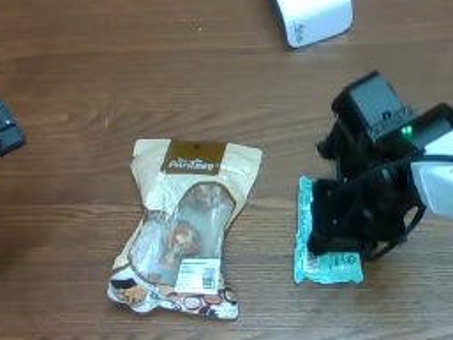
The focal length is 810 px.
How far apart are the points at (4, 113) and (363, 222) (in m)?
0.347
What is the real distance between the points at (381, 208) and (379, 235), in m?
0.063
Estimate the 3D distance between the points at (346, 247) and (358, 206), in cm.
5.2
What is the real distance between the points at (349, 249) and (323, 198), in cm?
6.0
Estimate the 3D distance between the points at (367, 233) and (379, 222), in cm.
2.5
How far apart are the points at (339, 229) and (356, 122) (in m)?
0.113
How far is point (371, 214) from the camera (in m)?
0.775
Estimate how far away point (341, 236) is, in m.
0.794
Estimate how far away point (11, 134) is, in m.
0.716
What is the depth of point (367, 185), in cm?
76.7
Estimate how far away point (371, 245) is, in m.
0.836
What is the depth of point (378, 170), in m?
0.667
